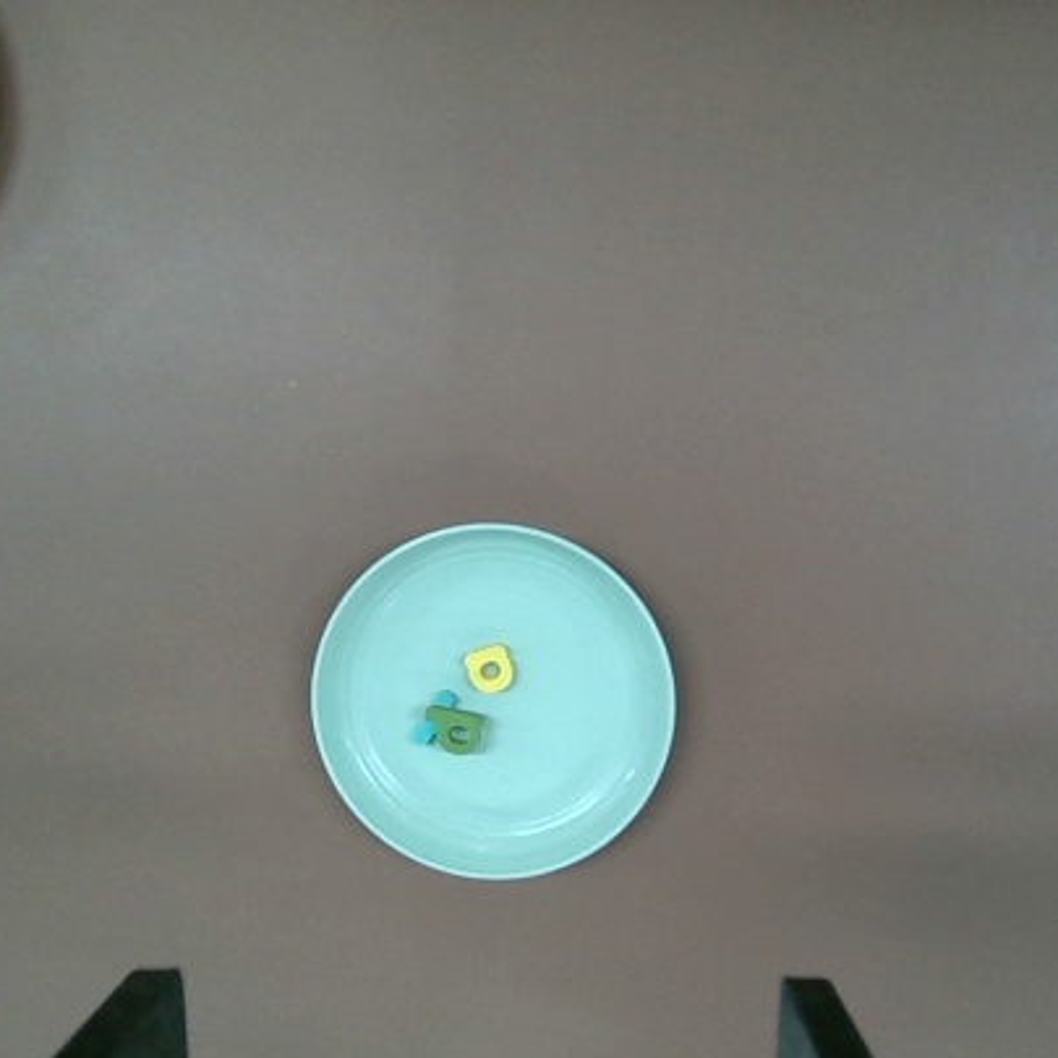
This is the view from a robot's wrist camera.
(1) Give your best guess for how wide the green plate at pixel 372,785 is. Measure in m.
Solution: It's about 0.201 meters across.
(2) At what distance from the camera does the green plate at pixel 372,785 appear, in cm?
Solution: The green plate at pixel 372,785 sits about 57.6 centimeters away.
